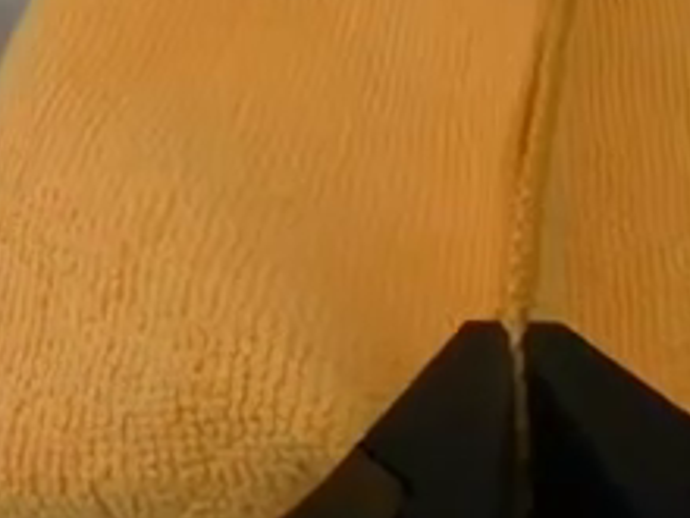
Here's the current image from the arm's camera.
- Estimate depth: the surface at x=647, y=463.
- Around 7.2 centimetres.
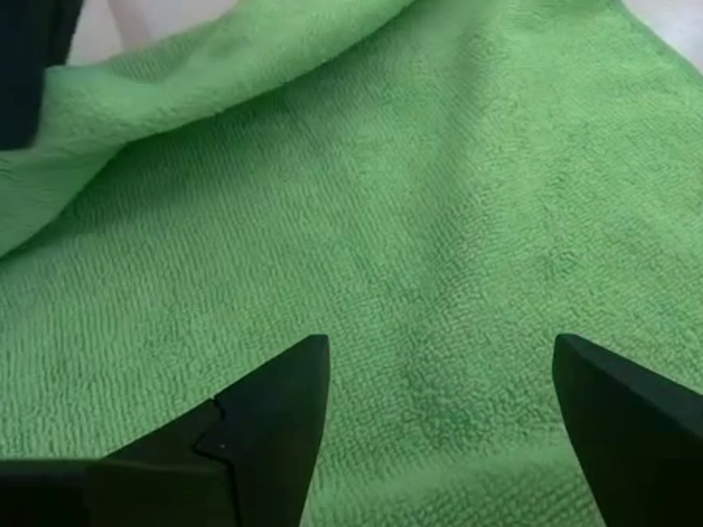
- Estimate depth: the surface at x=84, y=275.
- Around 17.5 centimetres.
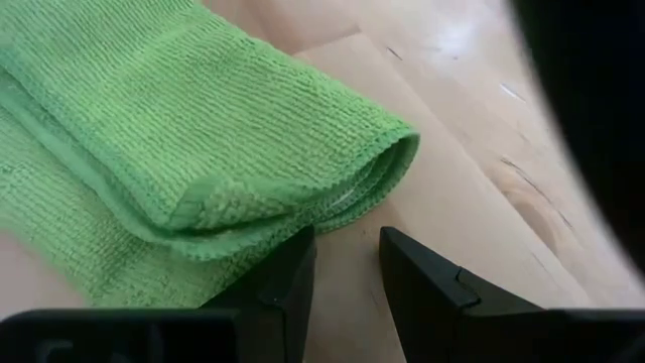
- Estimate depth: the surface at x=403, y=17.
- Around 16.9 centimetres.
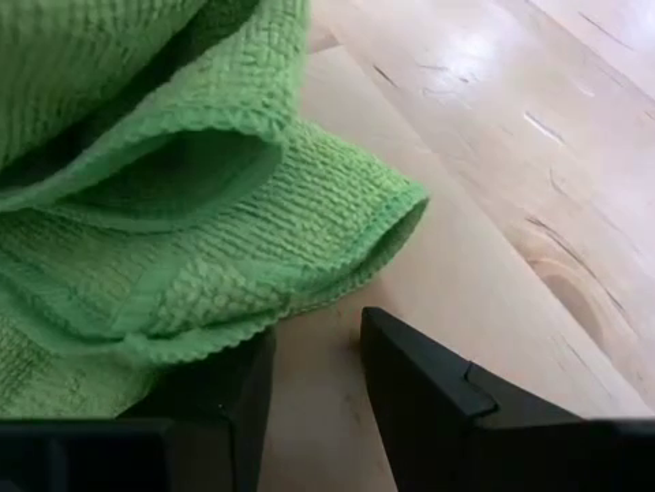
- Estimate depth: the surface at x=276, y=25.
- Around 8.1 centimetres.
